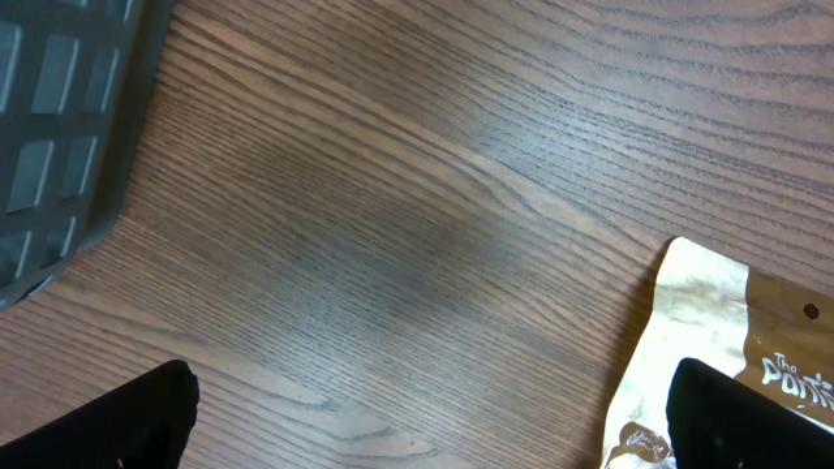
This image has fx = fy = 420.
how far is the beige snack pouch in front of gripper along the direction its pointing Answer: 4.3 inches
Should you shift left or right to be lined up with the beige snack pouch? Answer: Right
